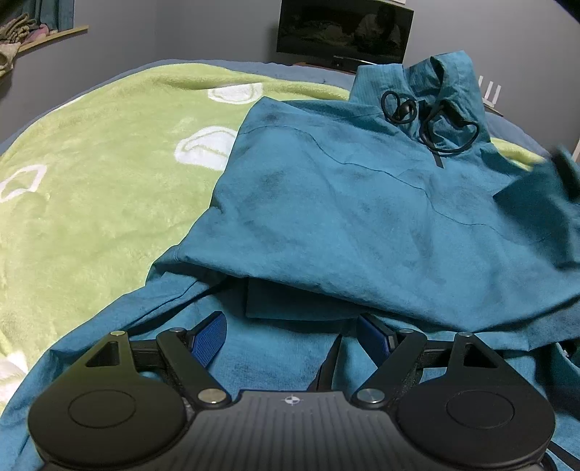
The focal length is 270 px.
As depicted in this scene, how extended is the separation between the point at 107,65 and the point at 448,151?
2016mm

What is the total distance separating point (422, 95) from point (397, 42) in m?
1.30

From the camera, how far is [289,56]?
145.8 cm

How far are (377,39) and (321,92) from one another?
4.200 ft

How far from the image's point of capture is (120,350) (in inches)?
3.02

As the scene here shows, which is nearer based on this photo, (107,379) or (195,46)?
(107,379)

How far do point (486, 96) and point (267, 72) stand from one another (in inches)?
61.59

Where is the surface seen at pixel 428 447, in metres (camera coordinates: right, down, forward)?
(0.029, 0.039, 0.039)

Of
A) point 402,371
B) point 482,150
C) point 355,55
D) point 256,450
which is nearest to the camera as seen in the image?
point 256,450

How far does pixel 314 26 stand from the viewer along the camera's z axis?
1.20m

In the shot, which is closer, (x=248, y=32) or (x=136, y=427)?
(x=136, y=427)

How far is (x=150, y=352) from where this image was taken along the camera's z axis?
0.290 feet

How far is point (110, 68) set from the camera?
1.21m

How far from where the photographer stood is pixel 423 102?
0.38 meters

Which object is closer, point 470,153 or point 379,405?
point 379,405

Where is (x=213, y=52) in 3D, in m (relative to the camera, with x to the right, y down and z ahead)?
(-0.536, -1.468, 1.508)

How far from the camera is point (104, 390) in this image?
54 mm

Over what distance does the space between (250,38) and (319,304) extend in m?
1.97

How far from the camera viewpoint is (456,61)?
32.7 cm

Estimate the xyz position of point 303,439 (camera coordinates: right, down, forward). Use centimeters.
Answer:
(0.3, 3.9, 4.7)

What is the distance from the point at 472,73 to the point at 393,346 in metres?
0.53

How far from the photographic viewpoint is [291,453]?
0.04m

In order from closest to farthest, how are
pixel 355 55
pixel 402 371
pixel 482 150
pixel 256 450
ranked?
pixel 256 450 → pixel 402 371 → pixel 482 150 → pixel 355 55
